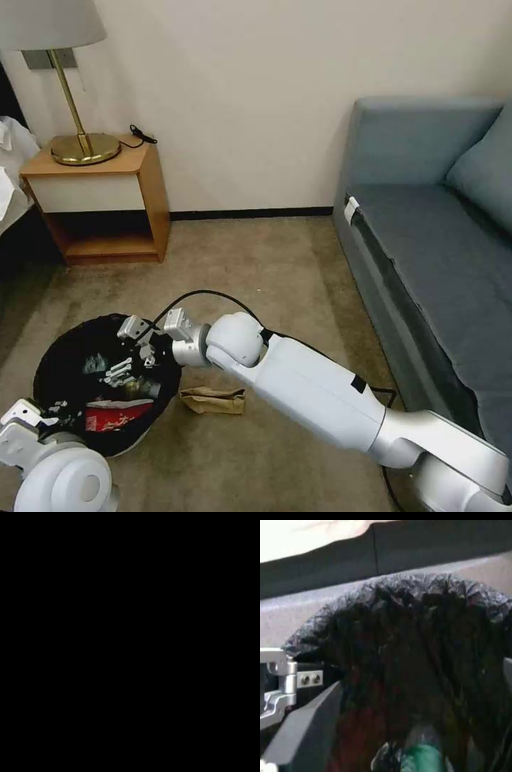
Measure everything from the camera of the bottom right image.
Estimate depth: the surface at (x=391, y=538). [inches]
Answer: about 20.4 in
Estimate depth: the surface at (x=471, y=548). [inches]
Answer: about 21.8 in
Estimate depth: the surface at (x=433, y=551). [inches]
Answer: about 21.5 in
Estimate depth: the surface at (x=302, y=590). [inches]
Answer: about 22.3 in
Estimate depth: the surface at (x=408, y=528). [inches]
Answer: about 20.1 in
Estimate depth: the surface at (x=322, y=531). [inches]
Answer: about 19.1 in
